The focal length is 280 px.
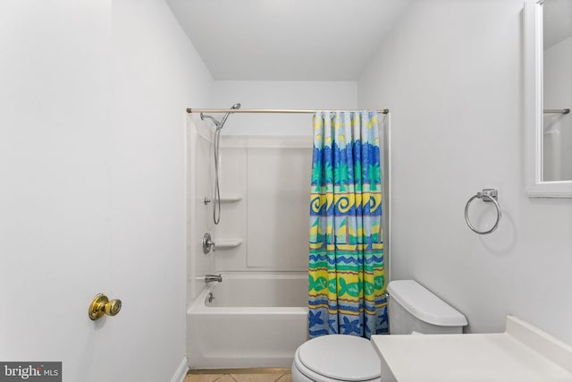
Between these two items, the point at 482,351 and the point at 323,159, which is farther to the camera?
the point at 323,159

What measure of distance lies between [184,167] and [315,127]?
962mm

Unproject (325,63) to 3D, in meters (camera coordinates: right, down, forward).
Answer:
(0.36, -1.14, 2.49)

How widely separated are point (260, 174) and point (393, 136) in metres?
1.36

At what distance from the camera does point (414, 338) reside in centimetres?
92

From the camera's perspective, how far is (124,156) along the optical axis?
1212 millimetres

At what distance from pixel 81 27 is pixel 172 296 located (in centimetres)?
151

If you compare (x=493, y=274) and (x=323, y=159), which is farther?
(x=323, y=159)

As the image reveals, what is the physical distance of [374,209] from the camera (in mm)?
1887

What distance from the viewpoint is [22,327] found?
547mm

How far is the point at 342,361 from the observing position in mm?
1334

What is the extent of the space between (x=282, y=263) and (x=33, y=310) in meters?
2.37

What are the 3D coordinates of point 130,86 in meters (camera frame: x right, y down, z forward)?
(-0.70, -0.47, 1.25)

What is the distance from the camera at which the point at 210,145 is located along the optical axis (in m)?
2.58

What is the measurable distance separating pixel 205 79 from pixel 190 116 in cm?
63

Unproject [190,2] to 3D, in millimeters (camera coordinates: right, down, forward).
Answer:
(-571, -1131, 1663)

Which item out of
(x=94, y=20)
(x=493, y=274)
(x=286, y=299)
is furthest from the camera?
(x=286, y=299)

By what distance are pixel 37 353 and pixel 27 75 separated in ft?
1.88

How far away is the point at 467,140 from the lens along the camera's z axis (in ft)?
3.86

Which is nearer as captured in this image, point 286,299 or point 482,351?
point 482,351

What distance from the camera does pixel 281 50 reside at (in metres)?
2.26

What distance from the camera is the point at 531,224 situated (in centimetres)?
87

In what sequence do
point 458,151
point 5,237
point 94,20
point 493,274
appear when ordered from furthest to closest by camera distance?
point 458,151 → point 493,274 → point 94,20 → point 5,237
